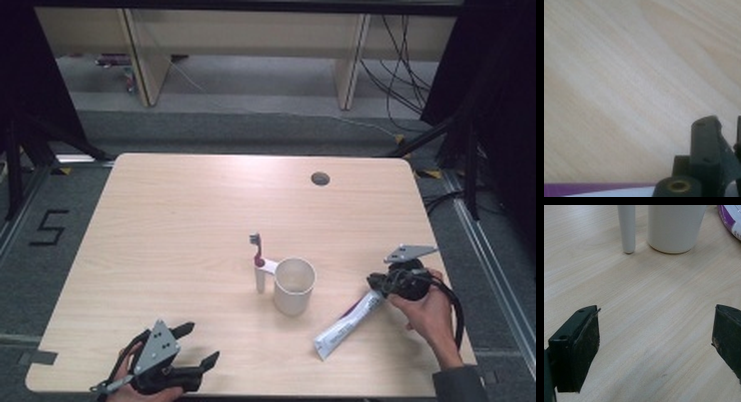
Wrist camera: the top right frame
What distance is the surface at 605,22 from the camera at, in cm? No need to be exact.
around 18 cm
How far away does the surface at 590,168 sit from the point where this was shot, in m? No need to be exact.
around 0.14 m
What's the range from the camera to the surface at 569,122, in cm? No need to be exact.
around 15 cm
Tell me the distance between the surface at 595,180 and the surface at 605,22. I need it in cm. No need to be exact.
around 9 cm
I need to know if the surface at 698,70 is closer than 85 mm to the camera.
no
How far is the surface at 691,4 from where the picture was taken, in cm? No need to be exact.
around 17 cm
